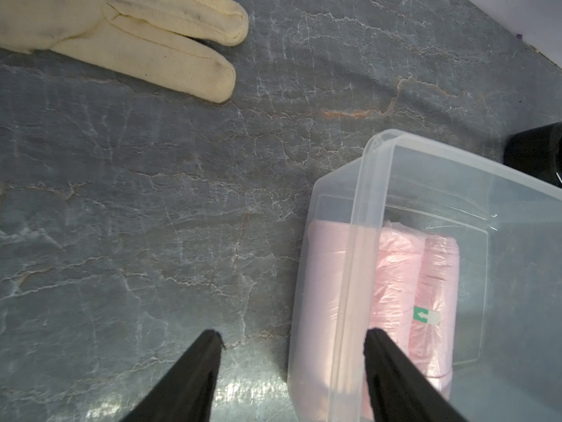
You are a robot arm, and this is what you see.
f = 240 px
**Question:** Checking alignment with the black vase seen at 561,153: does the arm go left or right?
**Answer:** I'd say right.

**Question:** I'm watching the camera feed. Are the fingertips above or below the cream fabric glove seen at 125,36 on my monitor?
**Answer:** The fingertips appear below the cream fabric glove seen at 125,36 in the picture.

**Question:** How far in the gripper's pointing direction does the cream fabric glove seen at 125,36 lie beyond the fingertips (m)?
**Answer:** Around 0.117 meters forward.

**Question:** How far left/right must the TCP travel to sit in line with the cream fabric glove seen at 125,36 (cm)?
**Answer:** 10.3 centimeters left, roughly.

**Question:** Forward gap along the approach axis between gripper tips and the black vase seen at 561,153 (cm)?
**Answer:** About 20.7 centimeters along the axis.

